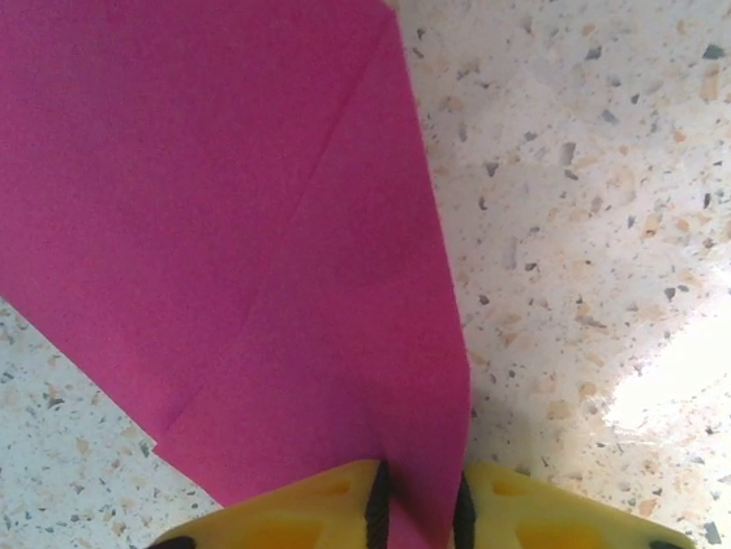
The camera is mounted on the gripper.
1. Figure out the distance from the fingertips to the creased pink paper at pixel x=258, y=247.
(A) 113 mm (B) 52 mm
(B) 52 mm
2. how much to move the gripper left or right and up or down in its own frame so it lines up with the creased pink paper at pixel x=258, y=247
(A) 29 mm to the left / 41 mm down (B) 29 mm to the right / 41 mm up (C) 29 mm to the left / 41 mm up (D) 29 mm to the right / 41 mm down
(C) 29 mm to the left / 41 mm up
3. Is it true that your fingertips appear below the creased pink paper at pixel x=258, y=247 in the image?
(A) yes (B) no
(A) yes
